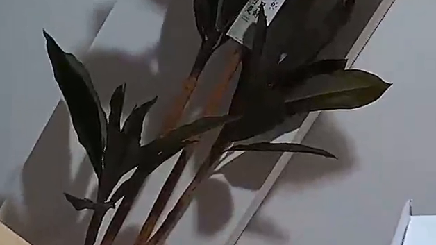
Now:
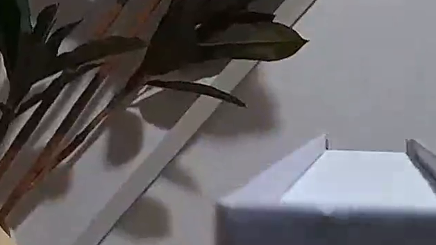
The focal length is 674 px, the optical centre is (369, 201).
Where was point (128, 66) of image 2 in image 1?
[210, 138]
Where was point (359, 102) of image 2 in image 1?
[434, 126]
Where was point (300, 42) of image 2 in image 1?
[382, 86]
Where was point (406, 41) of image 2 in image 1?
out of view
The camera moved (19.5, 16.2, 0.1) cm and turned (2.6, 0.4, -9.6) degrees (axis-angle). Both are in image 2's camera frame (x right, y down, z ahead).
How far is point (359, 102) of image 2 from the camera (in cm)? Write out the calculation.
Same point in image 1: (434, 126)
Lens distortion: small
With the camera's turn undone = (434, 126) rotated by (-2.6, -0.4, 9.6) degrees = (438, 168)
Disparity in x = 438 - 359 = 79 px
Pixels from centre = 438 - 369 = 69 px
Depth = (focal length × move right - pixels from centre × move ahead) / disparity = (674 × 19.5 - 69 × 0.1) / 79 = (13143 - 6.9) / 79 = 13136.1 / 79 = 166.3 cm
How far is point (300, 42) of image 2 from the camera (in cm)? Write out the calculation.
Same point in image 1: (382, 86)
Lens distortion: small
With the camera's turn undone = (382, 86) rotated by (-2.6, -0.4, 9.6) degrees = (394, 120)
Disparity in x = 394 - 300 = 94 px
Pixels from centre = 394 - 369 = 25 px
Depth = (focal length × move right - pixels from centre × move ahead) / disparity = (674 × 19.5 - 25 × 0.1) / 94 = (13143 - 2.5) / 94 = 13140.5 / 94 = 139.8 cm
